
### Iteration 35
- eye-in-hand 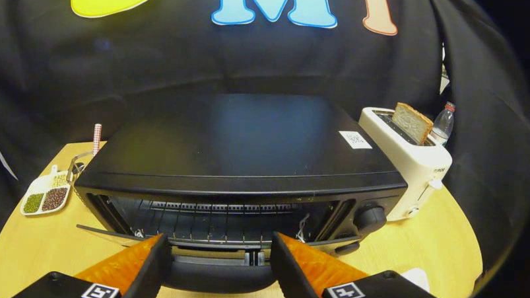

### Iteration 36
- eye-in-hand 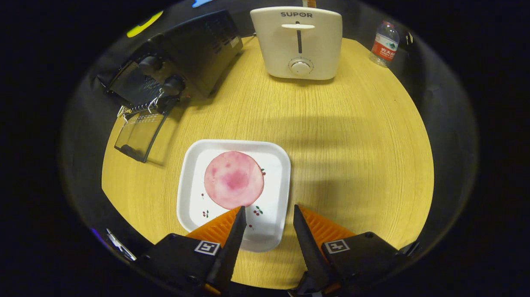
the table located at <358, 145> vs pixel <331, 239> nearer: pixel <331, 239>
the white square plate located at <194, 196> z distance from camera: 167 mm
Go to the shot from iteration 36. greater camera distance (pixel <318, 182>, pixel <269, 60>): pixel <269, 60>
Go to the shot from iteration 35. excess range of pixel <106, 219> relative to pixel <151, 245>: 58 mm
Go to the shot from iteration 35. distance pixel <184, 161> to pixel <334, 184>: 128 mm
